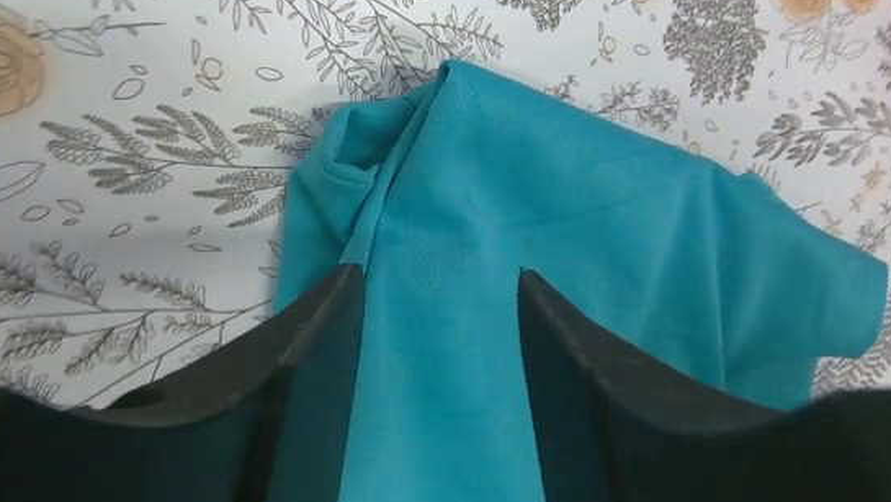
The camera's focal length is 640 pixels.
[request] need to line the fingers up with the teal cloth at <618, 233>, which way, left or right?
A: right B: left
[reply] A
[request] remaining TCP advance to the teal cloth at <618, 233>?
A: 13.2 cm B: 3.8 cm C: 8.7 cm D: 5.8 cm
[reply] D
